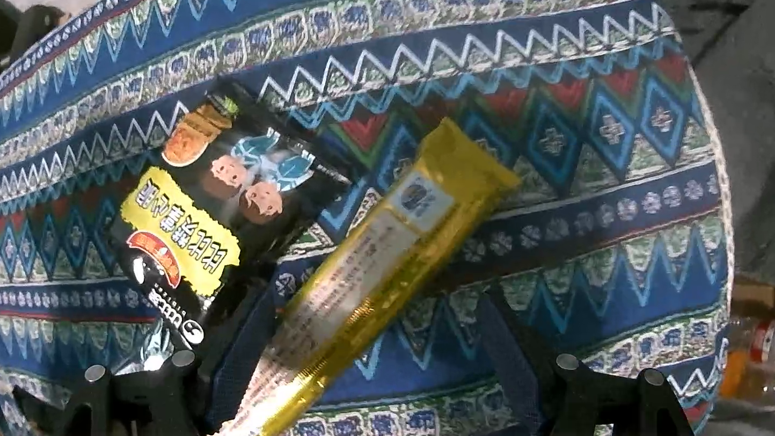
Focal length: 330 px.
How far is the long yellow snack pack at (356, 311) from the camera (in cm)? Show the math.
True size ≈ 3.1 cm
Edge pixels: (314, 273), (379, 333)
Size in the image = √((379 − 314)² + (333 − 273)²) = 88 px
Distance from the camera = focal length × true size / size in the image = 330 × 3.1 / 88 = 11.6 cm
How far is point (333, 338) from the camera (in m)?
0.109
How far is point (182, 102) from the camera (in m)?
0.157
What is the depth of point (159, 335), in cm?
12.5
